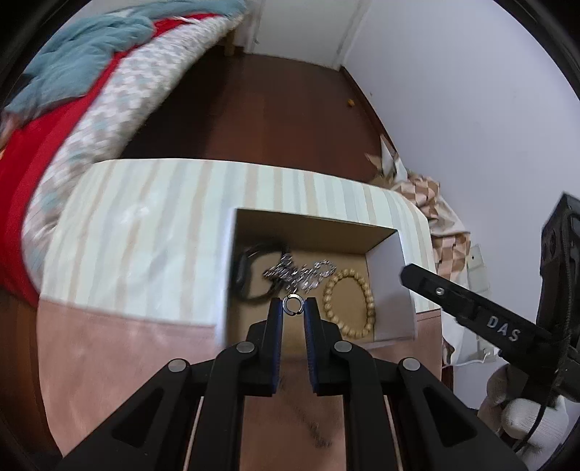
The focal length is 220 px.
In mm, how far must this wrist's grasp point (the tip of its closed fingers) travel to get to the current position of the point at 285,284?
107

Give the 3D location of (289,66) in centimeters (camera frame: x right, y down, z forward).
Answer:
(-2.5, -155.0, 146.0)

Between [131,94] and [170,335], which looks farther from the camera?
[131,94]

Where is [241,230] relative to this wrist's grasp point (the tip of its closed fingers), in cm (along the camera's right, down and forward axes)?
(-5.0, -5.0, 8.9)

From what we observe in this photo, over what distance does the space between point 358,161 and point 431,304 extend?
0.974 m

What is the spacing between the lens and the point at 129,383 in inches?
5.99

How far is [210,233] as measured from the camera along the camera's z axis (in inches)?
9.63

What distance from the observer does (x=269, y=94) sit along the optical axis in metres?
1.163

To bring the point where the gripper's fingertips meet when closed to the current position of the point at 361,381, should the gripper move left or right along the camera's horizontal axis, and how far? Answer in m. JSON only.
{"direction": "right", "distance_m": 0.023}

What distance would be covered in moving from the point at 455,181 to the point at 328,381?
98.9 centimetres

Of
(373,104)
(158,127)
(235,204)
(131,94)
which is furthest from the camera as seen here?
(373,104)

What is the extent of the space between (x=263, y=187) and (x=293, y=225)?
0.101 m

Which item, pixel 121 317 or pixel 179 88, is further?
pixel 179 88

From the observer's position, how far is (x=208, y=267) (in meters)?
0.229

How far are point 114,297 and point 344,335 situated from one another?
264mm

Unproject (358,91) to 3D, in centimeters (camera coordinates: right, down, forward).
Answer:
(53.8, -125.0, 141.9)

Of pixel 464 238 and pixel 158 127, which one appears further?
pixel 158 127

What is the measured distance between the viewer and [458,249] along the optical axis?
0.615 m

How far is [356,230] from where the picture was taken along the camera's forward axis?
225 millimetres

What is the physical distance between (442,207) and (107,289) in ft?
3.223

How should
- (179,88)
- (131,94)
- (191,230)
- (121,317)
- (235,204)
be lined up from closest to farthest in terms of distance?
(121,317)
(191,230)
(235,204)
(131,94)
(179,88)

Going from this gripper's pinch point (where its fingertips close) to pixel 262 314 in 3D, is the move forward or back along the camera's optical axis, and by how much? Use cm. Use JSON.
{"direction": "forward", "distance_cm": 9.4}

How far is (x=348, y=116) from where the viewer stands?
49.99 inches

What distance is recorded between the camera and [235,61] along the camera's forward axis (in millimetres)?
1322

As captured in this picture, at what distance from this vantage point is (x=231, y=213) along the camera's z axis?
0.598ft

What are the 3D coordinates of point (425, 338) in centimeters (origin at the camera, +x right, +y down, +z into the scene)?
(19.2, 13.4, 26.0)

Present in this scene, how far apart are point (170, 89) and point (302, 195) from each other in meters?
0.513
